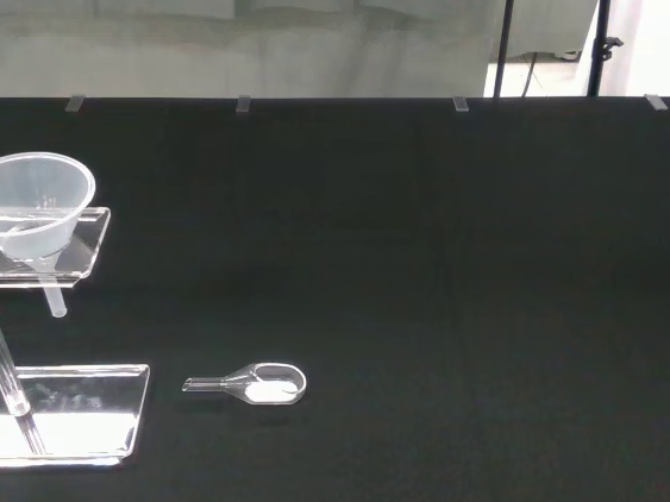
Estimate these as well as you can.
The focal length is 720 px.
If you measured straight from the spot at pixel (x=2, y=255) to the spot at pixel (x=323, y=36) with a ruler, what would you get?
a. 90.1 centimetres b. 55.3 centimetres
a

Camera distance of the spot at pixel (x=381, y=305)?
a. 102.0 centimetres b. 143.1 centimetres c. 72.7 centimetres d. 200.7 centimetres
c

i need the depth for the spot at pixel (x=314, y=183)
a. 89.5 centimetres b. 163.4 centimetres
a

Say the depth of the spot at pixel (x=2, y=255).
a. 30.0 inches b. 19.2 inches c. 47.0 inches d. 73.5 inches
b

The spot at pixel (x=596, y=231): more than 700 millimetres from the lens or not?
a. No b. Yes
b

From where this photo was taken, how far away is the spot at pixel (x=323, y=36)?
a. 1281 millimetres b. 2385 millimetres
a

